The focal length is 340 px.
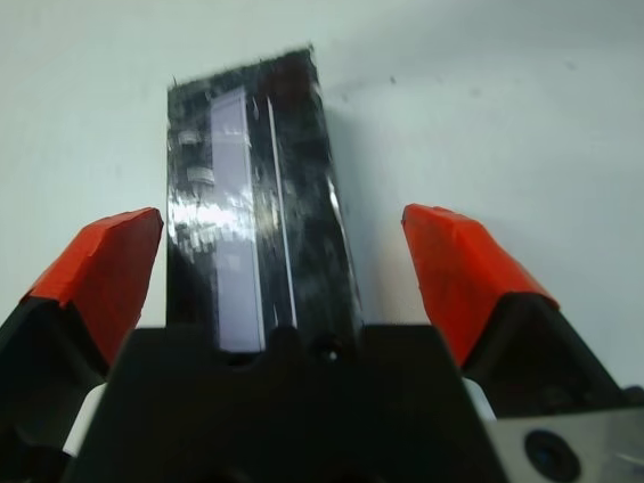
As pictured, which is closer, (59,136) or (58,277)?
(58,277)

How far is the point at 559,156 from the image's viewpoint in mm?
131

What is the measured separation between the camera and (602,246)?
0.390 feet

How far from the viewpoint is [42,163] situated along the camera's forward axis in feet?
0.497

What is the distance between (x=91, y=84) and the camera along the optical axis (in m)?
0.166

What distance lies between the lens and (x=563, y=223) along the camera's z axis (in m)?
0.122

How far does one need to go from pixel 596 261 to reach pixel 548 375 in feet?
0.220

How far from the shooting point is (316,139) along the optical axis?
0.359 ft

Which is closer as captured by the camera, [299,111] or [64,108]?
[299,111]

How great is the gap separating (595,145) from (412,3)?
9.8 cm

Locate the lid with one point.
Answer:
(250, 239)

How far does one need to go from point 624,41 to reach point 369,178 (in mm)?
115

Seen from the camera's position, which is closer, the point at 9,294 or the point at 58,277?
the point at 58,277

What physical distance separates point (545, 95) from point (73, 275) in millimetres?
168

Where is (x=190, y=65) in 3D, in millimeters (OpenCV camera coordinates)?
(-65, -87, 166)

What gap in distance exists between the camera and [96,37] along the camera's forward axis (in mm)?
180

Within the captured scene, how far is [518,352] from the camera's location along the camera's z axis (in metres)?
0.077

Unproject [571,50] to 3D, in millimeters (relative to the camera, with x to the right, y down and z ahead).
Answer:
(98, -75, 146)
